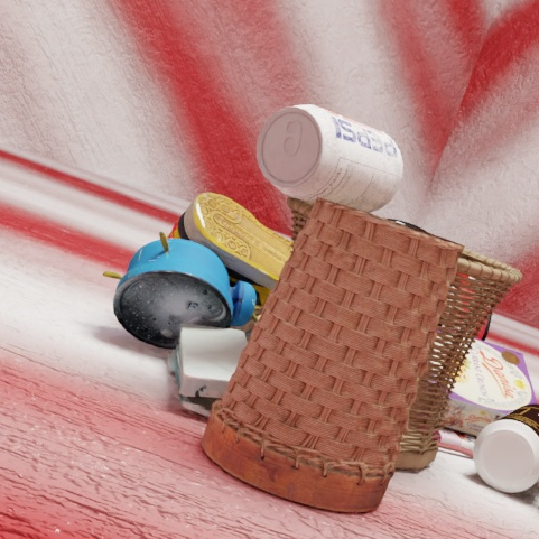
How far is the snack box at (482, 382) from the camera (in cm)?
116.1
